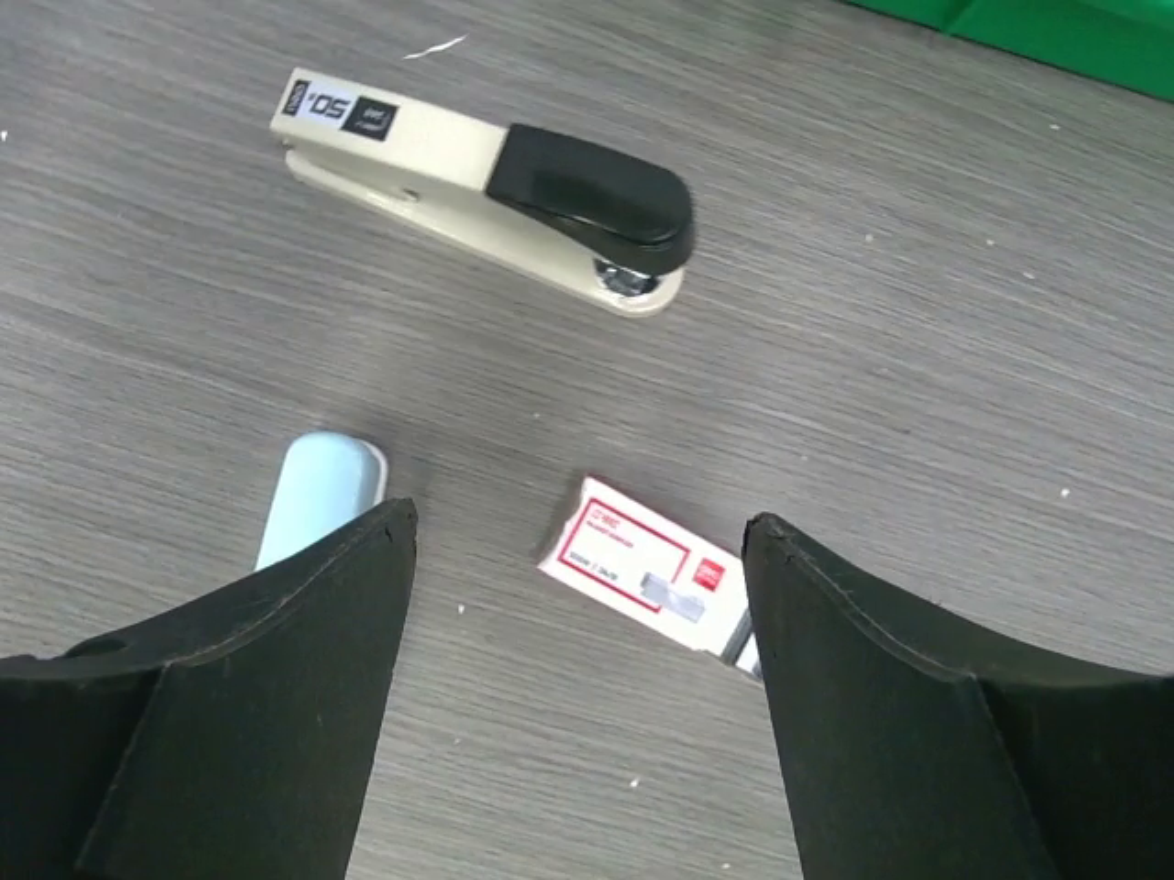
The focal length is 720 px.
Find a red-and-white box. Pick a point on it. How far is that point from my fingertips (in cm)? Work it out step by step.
Where the fingertips would meet: pixel (576, 526), depth: about 14.9 cm
Red-and-white box: pixel (617, 550), depth: about 26.4 cm
Forward = object depth - fingertip depth = 26.4 - 14.9 = 11.5 cm
Right of the fingertips: about 1.3 cm
Down from the fingertips: about 2.3 cm
Straight-line distance = sqrt(forward^2 + right^2 + down^2) = sqrt(11.5^2 + 1.3^2 + 2.3^2) = 11.8 cm
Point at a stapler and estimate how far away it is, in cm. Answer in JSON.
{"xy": [569, 211], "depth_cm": 21.6}
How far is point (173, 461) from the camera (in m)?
0.262
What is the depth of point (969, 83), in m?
0.295
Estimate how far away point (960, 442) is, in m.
0.291
